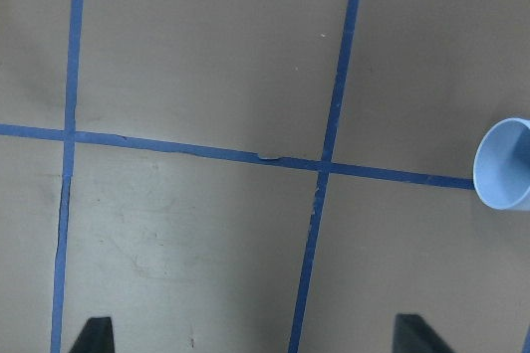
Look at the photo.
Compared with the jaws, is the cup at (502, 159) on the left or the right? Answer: Right
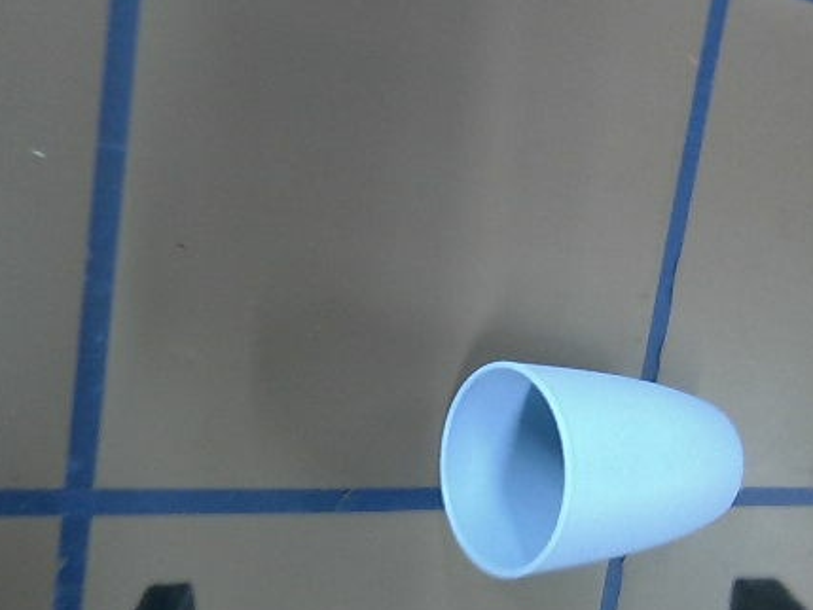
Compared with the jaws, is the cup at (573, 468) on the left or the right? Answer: Right
